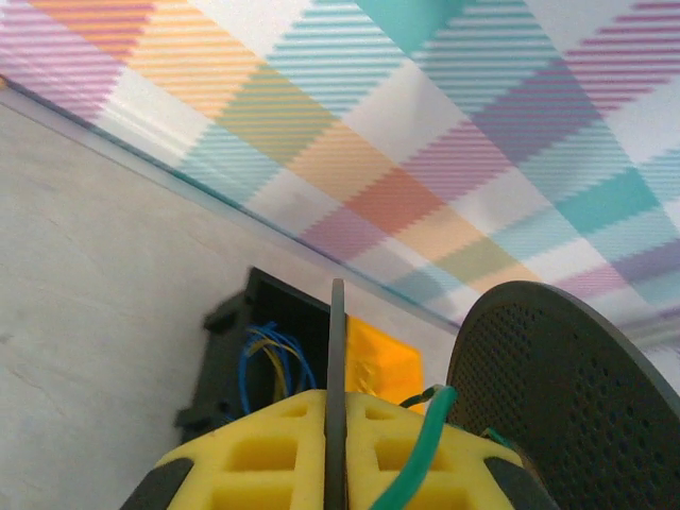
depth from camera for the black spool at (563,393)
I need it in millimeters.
113 mm
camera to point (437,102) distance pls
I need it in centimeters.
38.3 cm
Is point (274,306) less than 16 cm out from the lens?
no
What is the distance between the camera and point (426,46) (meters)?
0.339 m
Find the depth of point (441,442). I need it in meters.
0.067 m
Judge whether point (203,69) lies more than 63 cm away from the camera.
no
